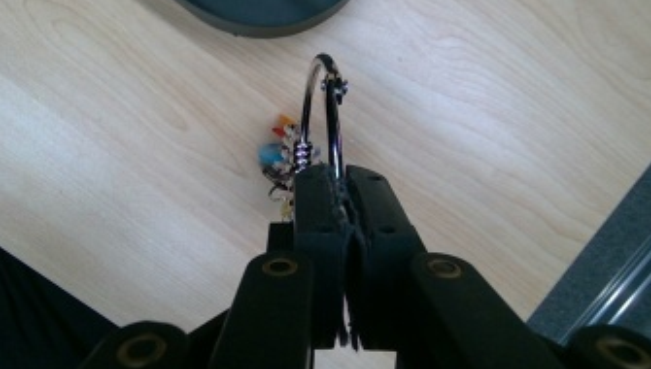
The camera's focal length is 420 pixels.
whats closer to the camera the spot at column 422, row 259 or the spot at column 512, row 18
spot at column 422, row 259

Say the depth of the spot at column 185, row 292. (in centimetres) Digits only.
28.0

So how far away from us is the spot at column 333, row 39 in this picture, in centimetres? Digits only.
27.8

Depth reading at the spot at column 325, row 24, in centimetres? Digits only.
27.7

